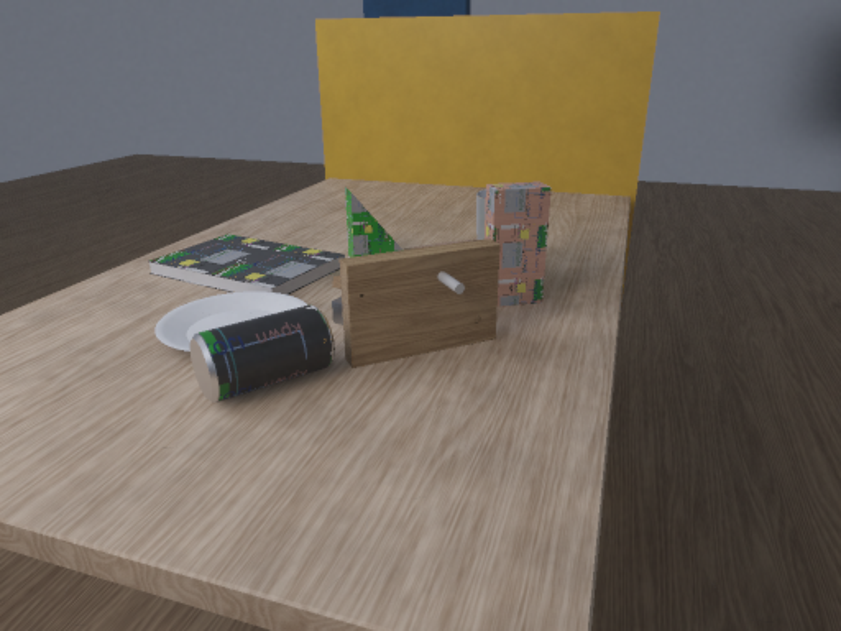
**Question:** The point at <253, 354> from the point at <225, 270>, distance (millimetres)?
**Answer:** 337

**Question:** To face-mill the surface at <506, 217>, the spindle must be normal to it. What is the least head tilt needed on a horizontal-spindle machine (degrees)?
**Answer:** 0

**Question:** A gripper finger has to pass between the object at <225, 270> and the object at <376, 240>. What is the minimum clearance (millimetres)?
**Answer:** 14

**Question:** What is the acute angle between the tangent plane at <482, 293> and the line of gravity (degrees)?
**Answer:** 0

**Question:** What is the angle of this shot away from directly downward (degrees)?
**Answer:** 67

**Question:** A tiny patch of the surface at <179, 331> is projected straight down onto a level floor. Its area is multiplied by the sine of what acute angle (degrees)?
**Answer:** 68

